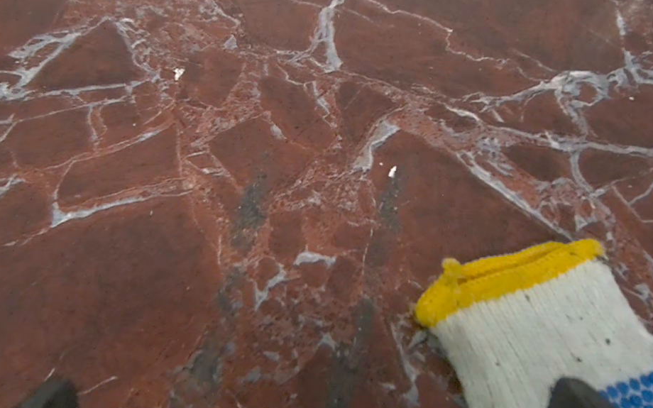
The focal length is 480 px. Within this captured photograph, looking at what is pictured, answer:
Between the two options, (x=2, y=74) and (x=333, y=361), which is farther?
(x=2, y=74)

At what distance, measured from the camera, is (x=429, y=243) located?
189 mm

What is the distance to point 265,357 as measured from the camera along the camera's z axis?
16.3cm

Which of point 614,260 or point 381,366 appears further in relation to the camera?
point 614,260

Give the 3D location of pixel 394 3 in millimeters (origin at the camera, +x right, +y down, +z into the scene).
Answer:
(37, -102, 249)

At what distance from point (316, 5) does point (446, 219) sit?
124 millimetres

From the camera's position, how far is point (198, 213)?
0.593 feet

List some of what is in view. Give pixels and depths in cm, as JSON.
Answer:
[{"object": "blue-dotted glove", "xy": [566, 347], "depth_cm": 17.1}]

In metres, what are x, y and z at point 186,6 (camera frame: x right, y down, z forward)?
(-0.070, -0.093, 0.227)

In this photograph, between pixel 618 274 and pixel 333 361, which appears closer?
pixel 333 361

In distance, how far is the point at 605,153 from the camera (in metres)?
0.222

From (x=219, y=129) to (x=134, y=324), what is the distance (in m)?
0.077

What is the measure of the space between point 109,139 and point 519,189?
0.560 feet

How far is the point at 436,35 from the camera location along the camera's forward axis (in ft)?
0.794

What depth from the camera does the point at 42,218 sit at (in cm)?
17.1

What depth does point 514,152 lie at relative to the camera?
21.5cm

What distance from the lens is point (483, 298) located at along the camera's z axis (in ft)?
0.571

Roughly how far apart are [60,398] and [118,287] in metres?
0.074
